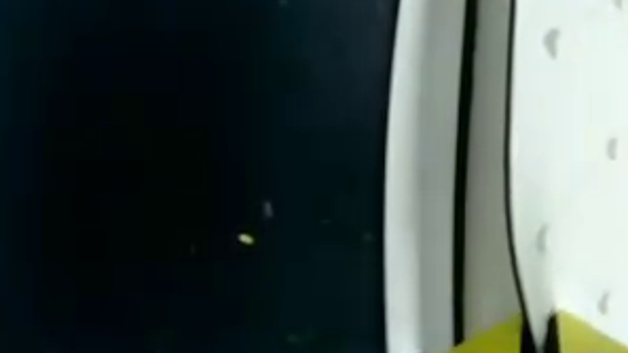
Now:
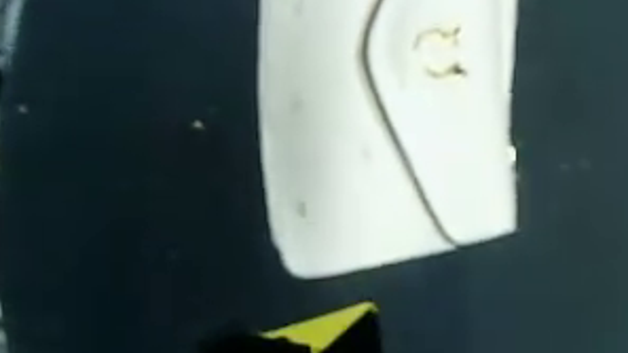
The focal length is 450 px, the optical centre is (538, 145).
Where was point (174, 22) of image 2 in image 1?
[178, 23]
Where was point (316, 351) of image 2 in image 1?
on the gripper
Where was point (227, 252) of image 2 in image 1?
out of view
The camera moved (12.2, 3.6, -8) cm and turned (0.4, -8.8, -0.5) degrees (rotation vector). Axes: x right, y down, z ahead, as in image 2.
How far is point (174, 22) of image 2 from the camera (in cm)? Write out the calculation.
Match in image 1: (178, 23)
Lens distortion: too large to triangulate
Depth by eye ≈ 18.4 cm
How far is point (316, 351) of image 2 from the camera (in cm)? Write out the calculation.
Match in image 1: it moves with the camera, so can't triangulate
Depth by eye ≈ 6.9 cm
